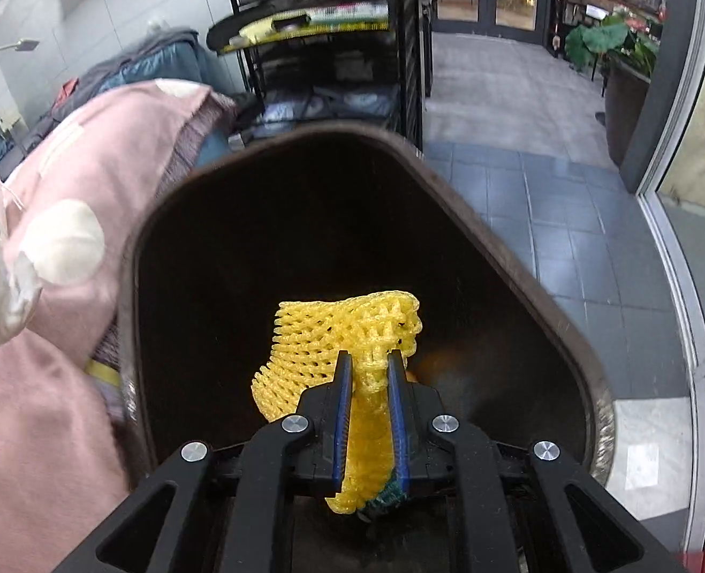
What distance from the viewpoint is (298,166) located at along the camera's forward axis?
24.6 cm

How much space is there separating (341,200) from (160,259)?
0.15 metres

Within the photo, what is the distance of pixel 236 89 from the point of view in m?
1.12

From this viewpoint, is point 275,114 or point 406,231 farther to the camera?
point 275,114

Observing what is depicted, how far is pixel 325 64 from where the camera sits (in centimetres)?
58.5

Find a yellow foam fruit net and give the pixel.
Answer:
(349,331)

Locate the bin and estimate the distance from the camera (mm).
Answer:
[504,250], 153 mm

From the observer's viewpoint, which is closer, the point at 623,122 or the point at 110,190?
the point at 110,190

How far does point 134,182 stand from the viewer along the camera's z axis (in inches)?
8.66

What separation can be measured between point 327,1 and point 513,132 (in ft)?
4.78

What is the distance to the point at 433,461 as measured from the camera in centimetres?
6.7

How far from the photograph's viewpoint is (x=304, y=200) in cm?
26.9

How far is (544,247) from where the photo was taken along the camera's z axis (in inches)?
36.21

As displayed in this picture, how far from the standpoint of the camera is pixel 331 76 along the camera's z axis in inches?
23.98

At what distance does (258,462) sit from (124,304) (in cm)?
14.9

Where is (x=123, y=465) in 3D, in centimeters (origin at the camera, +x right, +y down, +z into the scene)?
(-10.0, 7.7, 10.1)

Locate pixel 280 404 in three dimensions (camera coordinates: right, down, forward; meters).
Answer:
(-0.036, 0.058, 0.154)

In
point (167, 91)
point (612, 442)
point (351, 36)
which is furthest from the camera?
point (351, 36)

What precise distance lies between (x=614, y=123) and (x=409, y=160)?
1828 millimetres
